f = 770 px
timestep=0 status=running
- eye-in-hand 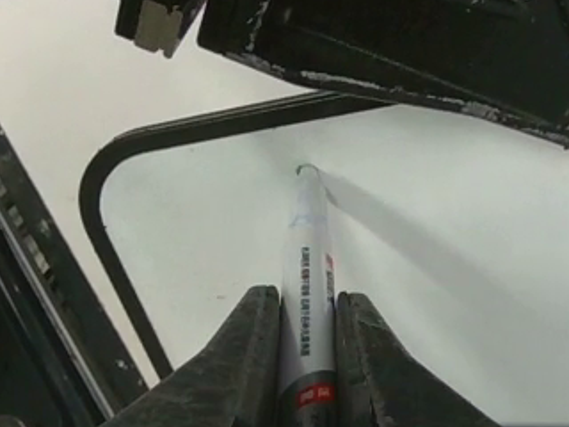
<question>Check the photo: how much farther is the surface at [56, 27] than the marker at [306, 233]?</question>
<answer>About 29.2 centimetres</answer>
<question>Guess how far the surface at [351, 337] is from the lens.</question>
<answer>About 11.4 centimetres</answer>
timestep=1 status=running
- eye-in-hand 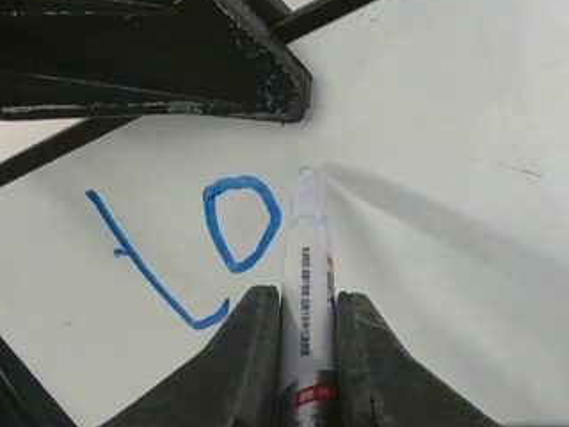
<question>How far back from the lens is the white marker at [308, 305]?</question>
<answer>About 13.6 centimetres</answer>
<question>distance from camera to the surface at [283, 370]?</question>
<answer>About 12.1 centimetres</answer>
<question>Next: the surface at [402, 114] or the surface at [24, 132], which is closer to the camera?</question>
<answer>The surface at [402, 114]</answer>
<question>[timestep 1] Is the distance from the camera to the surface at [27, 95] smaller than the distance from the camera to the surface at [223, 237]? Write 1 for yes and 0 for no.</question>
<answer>1</answer>
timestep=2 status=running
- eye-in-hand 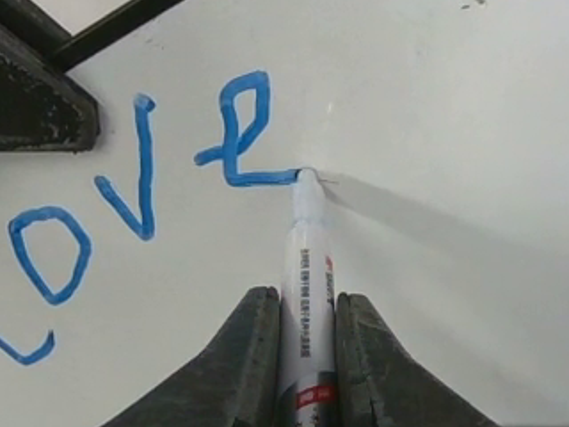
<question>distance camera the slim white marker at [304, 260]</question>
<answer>About 14.8 centimetres</answer>
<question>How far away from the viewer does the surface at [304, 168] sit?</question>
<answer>About 18.3 centimetres</answer>
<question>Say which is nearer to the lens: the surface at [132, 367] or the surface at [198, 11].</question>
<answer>The surface at [198, 11]</answer>
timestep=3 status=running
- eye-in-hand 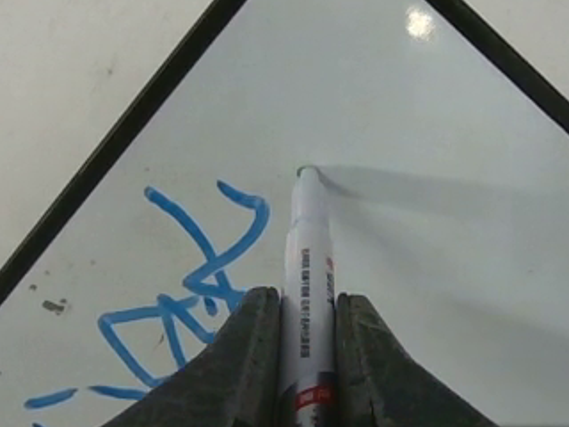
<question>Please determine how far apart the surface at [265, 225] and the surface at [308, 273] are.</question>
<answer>About 5.3 centimetres</answer>
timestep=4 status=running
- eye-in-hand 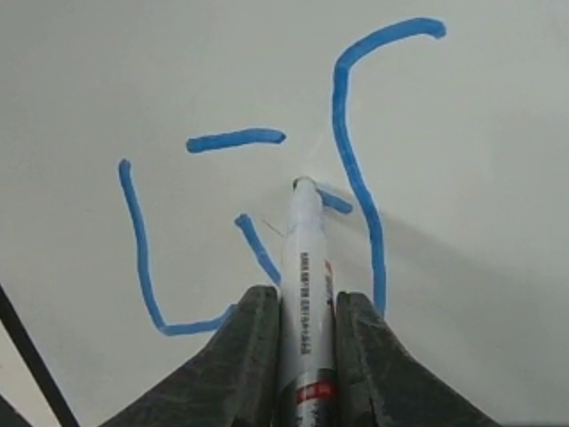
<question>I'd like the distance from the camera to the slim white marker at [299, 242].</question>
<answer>About 14.9 centimetres</answer>
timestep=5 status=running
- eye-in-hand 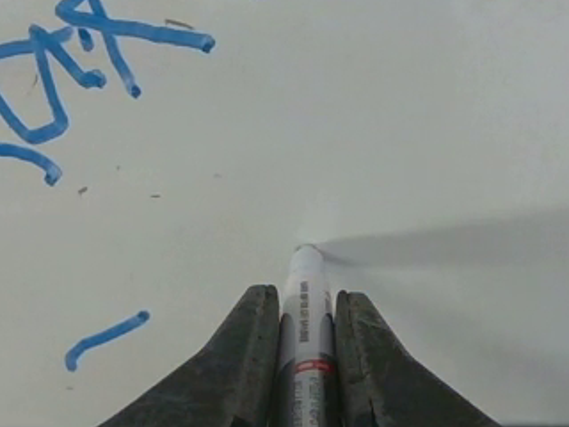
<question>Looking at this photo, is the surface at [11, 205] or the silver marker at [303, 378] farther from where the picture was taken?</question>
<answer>The surface at [11, 205]</answer>
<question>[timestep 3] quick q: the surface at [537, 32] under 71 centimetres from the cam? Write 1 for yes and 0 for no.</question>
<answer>1</answer>
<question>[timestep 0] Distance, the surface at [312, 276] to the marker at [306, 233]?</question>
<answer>About 1.6 centimetres</answer>
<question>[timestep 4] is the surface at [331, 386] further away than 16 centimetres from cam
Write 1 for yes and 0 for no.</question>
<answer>0</answer>
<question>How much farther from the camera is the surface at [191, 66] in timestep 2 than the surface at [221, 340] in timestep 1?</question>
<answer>5.9 centimetres</answer>
